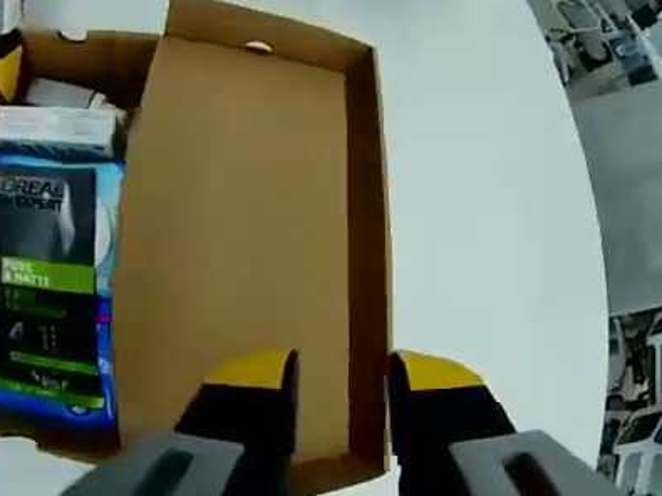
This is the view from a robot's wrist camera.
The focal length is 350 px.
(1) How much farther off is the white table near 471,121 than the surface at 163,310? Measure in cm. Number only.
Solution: 24.3
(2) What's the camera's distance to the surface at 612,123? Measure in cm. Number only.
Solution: 53.3
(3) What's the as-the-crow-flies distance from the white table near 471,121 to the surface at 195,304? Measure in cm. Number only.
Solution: 41.3
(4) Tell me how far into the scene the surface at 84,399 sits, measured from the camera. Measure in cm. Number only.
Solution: 18.6
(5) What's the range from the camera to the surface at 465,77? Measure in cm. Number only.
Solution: 44.6
